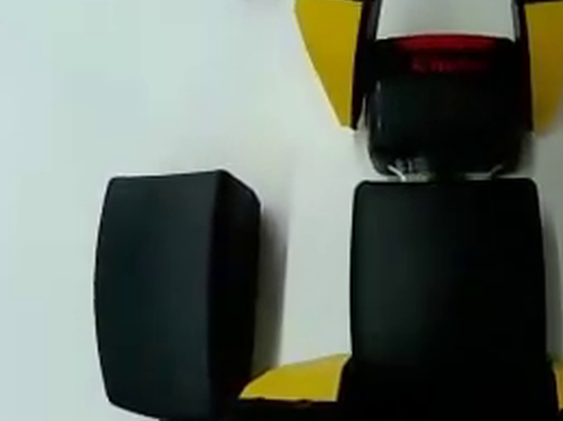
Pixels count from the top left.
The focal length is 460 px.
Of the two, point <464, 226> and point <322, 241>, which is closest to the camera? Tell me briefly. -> Point <464, 226> is nearer the lens.
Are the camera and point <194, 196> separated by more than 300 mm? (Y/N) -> N
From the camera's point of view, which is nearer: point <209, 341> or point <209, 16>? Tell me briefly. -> point <209, 341>
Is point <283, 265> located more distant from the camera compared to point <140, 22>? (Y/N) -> N
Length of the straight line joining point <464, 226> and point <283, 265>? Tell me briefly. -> Best guess: 66 mm.
